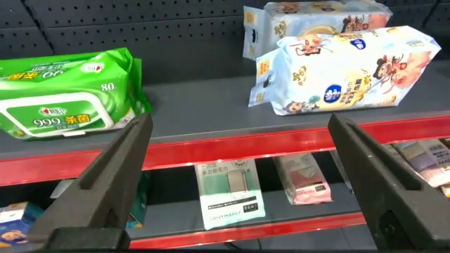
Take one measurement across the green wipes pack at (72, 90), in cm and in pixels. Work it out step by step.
Actual size ≈ 10.8 cm
Edge pixels: (69, 55), (77, 134)
Size in pixels = √((77 − 69)² + (134 − 55)²) = 79 px
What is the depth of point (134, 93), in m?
0.318
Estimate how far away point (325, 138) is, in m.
0.355
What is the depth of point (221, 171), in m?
0.639
